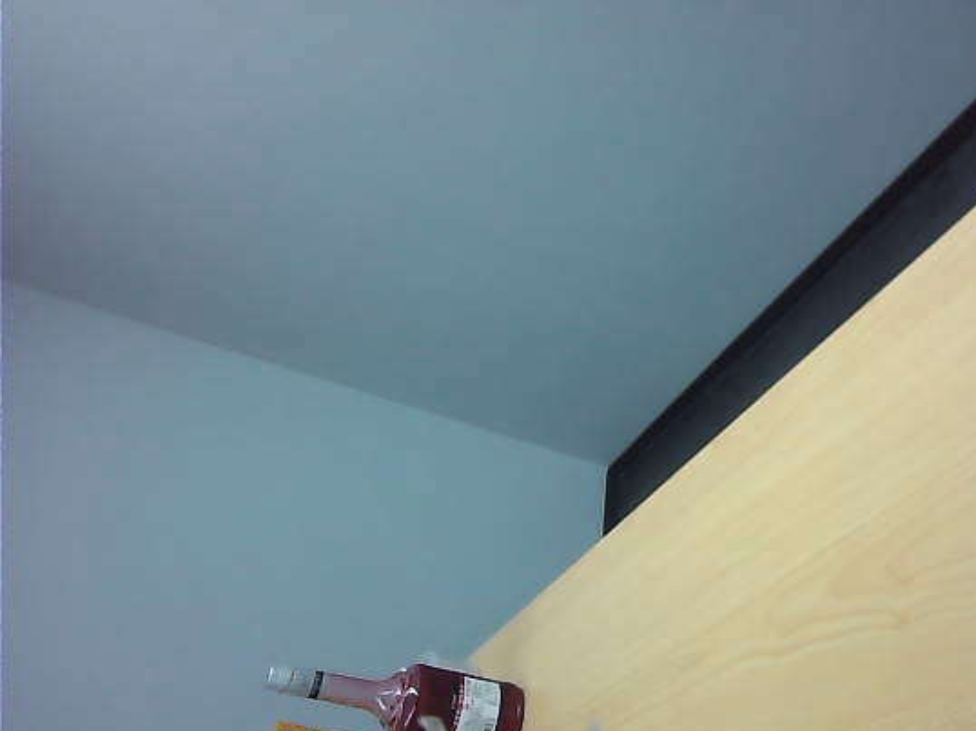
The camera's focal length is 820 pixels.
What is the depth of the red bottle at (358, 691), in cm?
90.4
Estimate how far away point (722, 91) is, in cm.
162.4
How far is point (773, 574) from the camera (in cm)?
58.9
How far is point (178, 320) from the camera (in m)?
2.131
